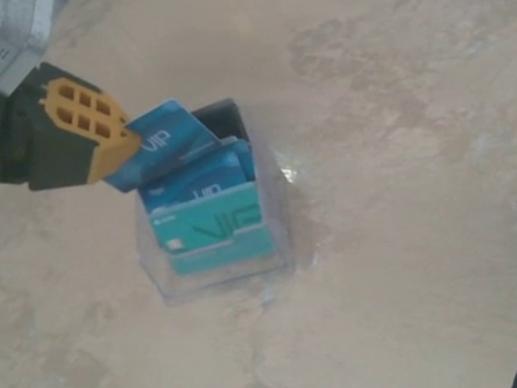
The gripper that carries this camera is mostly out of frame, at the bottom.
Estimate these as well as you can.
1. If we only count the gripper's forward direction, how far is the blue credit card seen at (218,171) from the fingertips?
To be level with the blue credit card seen at (218,171), the gripper must still advance 287 mm.
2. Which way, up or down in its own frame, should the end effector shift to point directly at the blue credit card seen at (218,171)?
In the gripper's frame, the vertical direction toward the blue credit card seen at (218,171) is down.
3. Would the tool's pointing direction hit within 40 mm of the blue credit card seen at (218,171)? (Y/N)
N
